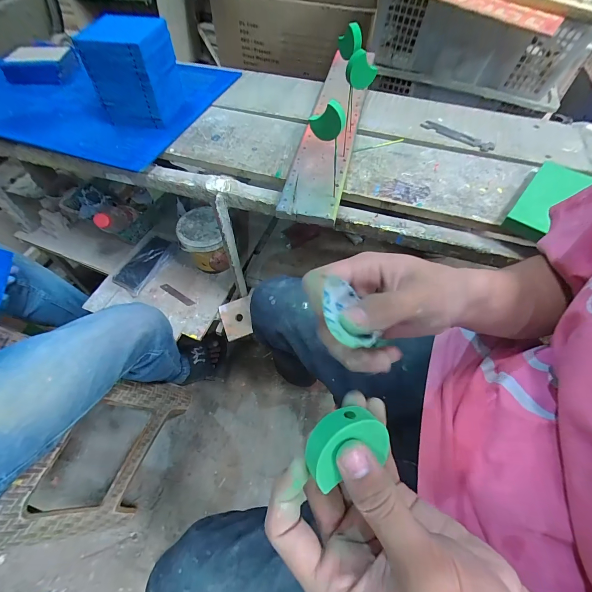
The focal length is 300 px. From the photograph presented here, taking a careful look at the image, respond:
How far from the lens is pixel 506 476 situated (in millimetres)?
262

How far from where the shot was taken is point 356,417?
14.6cm

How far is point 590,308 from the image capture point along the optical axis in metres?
0.233

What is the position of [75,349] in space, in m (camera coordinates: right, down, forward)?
(-0.314, 0.076, 0.433)

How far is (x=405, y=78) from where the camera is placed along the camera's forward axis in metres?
0.807

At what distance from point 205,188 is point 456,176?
42.2cm

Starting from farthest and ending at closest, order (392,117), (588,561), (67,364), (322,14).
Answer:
(322,14) > (392,117) > (67,364) > (588,561)

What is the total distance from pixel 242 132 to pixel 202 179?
0.136m

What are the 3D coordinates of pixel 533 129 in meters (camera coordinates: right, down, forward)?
(0.476, -0.334, 0.610)

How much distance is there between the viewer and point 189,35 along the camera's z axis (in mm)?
1324

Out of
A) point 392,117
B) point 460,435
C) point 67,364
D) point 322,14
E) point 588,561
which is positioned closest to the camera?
point 588,561

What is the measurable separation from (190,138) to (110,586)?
1.032 meters

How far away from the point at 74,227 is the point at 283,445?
0.869 meters

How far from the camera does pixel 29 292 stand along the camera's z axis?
0.660m

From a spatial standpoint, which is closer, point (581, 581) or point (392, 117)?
point (581, 581)

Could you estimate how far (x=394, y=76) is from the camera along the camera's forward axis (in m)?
0.816

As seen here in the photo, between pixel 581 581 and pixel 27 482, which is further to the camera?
pixel 27 482

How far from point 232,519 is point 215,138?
23.93 inches

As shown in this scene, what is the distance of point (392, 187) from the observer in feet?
1.599

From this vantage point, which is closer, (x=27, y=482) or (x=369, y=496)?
(x=369, y=496)

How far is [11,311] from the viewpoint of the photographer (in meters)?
0.652

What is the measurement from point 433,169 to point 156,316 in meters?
0.537

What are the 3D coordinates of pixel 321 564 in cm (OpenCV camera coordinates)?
(1.2, 13.1, 14.8)
